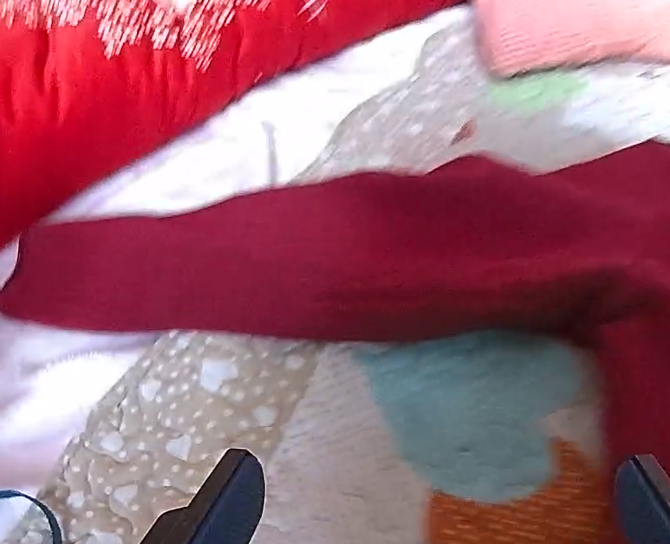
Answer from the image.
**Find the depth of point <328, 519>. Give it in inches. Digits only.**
6.9

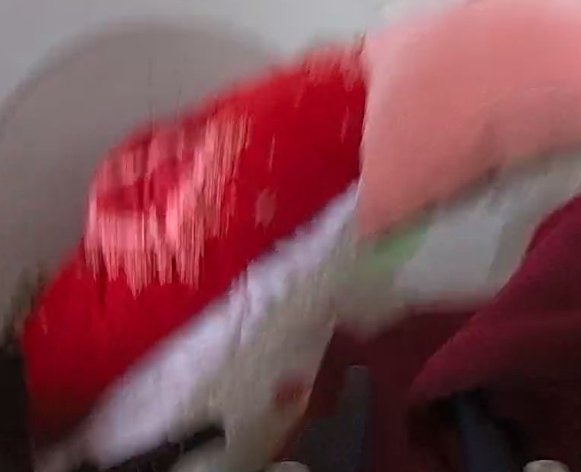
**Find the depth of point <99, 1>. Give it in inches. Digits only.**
58.0

